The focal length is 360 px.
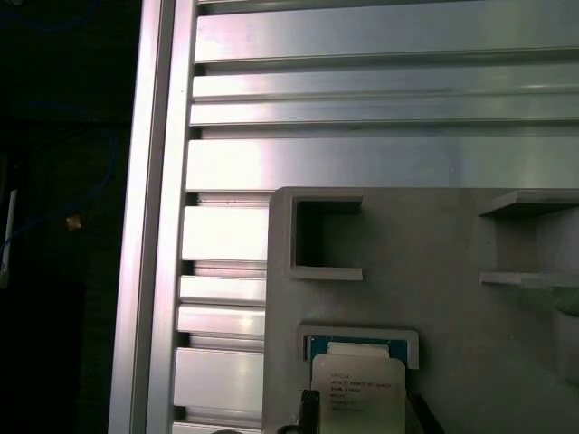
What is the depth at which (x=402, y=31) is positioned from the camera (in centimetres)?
19.9

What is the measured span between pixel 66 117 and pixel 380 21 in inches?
50.26

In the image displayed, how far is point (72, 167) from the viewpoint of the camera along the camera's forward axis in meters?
1.150

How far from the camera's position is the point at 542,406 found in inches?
6.56

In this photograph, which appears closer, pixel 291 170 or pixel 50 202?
pixel 291 170

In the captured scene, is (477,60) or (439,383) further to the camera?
(477,60)

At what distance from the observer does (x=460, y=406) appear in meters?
0.170

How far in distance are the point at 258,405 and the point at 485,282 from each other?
0.430 ft

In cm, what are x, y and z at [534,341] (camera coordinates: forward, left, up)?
(17.0, -11.7, -5.7)

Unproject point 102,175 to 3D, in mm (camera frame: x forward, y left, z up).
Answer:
(1135, 599, 146)

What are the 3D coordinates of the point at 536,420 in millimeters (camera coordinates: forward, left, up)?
(166, -115, -94)

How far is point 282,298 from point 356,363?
0.048m

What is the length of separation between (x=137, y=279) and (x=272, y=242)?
0.260ft

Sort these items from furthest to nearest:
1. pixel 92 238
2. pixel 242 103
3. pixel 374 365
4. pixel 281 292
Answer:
pixel 92 238
pixel 242 103
pixel 281 292
pixel 374 365

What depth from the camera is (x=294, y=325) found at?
0.599ft

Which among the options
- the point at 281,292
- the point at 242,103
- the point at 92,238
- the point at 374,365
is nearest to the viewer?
the point at 374,365

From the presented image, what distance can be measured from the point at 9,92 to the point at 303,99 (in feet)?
4.756

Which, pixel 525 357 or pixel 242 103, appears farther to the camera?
pixel 242 103

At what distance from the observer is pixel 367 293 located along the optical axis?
0.592 feet

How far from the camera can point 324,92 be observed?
0.202 metres

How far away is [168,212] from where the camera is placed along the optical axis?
8.00 inches

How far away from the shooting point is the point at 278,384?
0.181m

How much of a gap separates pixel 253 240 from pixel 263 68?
10.3 centimetres
